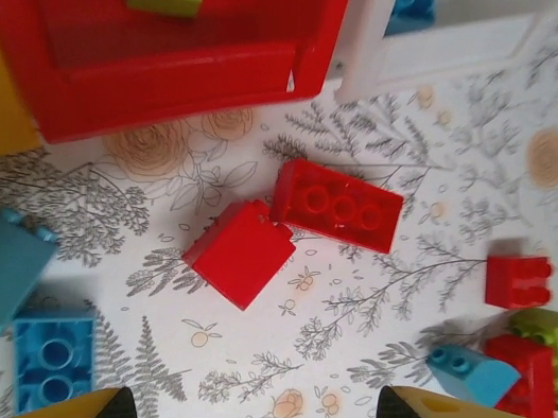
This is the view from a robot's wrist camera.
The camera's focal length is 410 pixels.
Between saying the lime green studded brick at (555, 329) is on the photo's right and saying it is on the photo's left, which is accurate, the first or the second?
the first
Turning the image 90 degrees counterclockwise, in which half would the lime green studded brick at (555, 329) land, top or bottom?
top
